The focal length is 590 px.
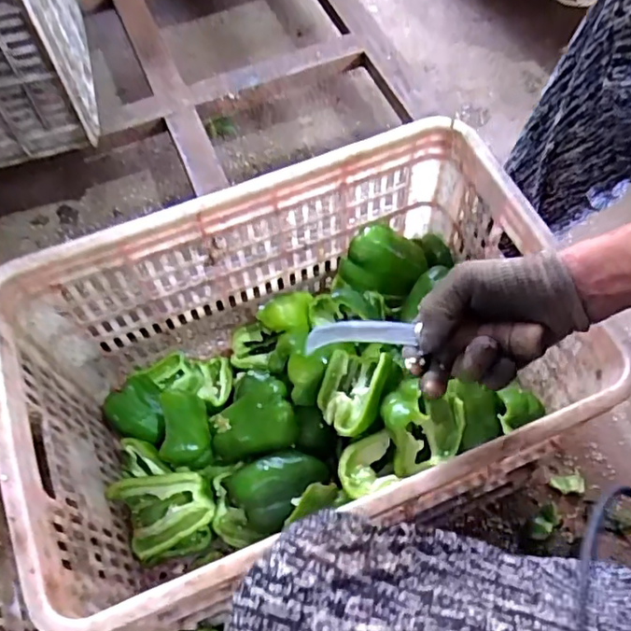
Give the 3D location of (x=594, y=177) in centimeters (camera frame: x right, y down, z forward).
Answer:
(25.1, -12.3, 53.5)

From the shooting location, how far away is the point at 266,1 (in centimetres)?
114.7

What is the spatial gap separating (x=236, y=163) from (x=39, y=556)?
0.72 metres

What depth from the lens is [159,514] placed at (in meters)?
0.66

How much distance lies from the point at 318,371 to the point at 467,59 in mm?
761

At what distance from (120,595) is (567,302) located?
0.49 metres

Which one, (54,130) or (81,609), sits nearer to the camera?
(81,609)

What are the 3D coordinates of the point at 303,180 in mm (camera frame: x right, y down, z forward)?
(-12, -138, 615)

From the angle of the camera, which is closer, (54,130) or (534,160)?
(534,160)

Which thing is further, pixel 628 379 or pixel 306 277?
pixel 306 277

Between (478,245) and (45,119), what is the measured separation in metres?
0.58

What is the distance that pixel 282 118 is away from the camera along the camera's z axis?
1.07 m

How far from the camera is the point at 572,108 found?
502mm

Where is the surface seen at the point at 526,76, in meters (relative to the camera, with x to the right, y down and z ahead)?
(0.382, -0.429, 1.089)

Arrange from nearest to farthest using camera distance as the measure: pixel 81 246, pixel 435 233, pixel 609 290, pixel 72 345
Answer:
pixel 609 290
pixel 81 246
pixel 72 345
pixel 435 233

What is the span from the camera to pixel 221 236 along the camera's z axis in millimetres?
629

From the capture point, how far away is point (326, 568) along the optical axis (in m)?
0.25

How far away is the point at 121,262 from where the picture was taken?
0.60 metres

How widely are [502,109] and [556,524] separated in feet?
2.22

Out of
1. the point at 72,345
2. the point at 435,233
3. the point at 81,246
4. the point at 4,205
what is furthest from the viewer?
the point at 4,205

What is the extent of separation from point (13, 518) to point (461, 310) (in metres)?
0.37

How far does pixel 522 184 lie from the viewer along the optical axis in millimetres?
605

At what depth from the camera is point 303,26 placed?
3.710 ft
